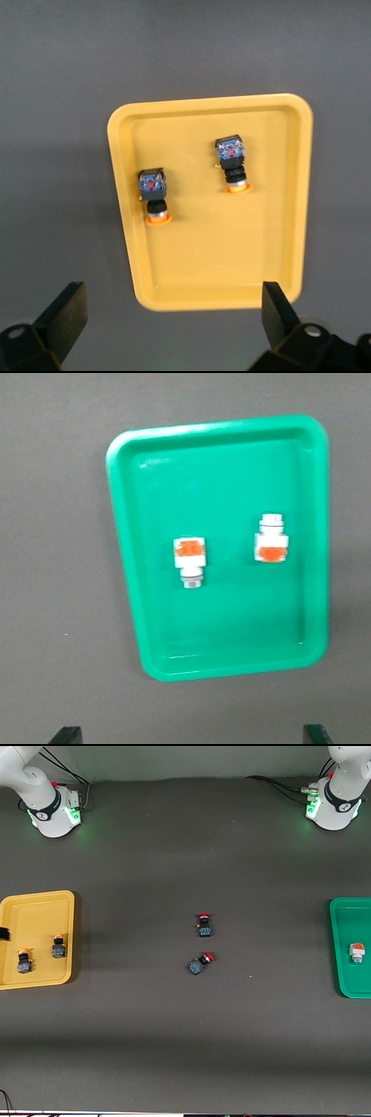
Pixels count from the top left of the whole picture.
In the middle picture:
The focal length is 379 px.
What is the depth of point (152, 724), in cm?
59.8
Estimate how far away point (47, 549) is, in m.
0.50
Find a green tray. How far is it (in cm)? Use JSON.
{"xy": [225, 632], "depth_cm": 55.2}
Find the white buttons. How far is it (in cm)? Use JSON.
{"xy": [187, 561], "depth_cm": 48.6}
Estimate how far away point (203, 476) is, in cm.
48.0
